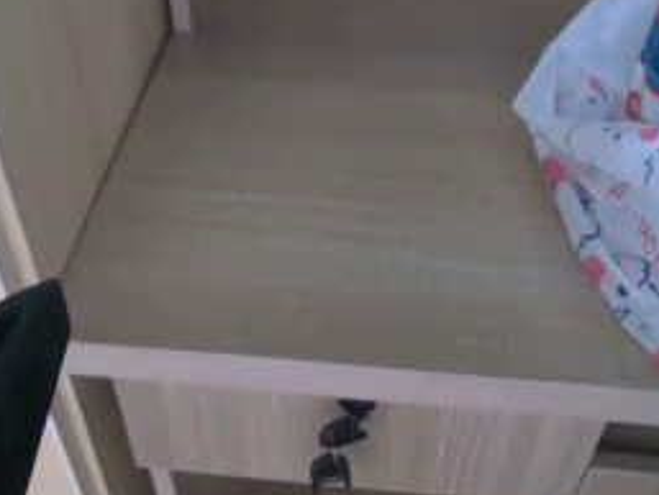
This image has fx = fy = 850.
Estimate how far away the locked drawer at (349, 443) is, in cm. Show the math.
Real size ≈ 28.1 cm
Edges: (126, 425), (586, 463)
Size in the image = √((586 - 126)² + (463 - 425)²) = 462 px
Depth = focal length × real size / size in the image = 850 × 28.1 / 462 = 51.7 cm
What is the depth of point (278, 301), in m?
0.472
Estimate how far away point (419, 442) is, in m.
0.508
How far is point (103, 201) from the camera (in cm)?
52.2
